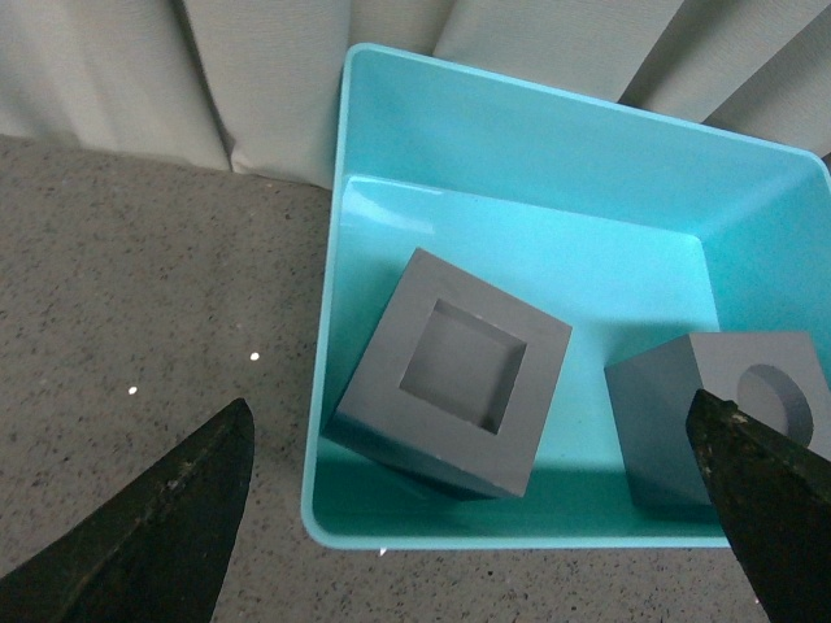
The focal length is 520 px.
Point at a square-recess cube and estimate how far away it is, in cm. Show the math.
Position in the image: (446, 403)
Opposite edges: (370, 341), (541, 428)
Apparent size = sqrt((541 - 370)**2 + (428 - 341)**2) = 192 px
True size ~ 8.9 cm
Distance = focal length * true size / apparent size = 520 * 8.9 / 192 = 24.1 cm
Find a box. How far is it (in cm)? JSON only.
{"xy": [647, 227], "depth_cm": 41.3}
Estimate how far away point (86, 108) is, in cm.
29.3
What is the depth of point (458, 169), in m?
0.346
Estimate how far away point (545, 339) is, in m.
0.257
